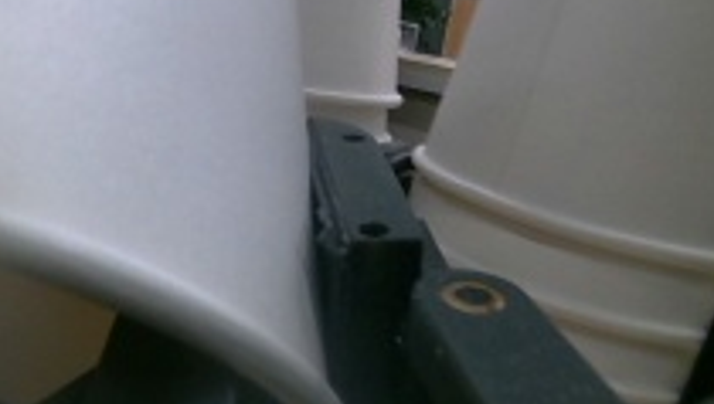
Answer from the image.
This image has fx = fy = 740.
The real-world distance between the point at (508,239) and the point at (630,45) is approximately 4.7 cm.
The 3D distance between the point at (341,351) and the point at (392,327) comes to 0.6 cm.
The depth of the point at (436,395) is 6.8 cm.
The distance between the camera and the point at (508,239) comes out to 17.1 cm.
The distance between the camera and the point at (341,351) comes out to 7.9 cm.
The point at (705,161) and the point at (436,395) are 11.7 cm apart.
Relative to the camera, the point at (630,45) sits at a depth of 16.1 cm.
